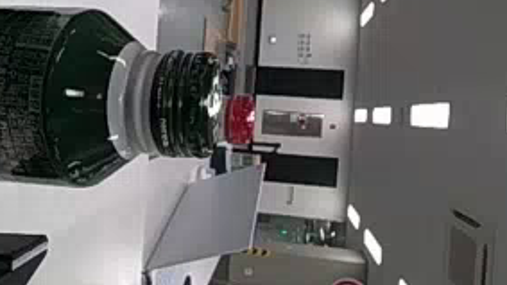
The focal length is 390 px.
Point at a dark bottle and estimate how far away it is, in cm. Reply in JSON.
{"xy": [42, 99], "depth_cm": 12.1}
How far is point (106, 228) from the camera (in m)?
0.39
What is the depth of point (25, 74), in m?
0.12
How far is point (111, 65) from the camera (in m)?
0.13
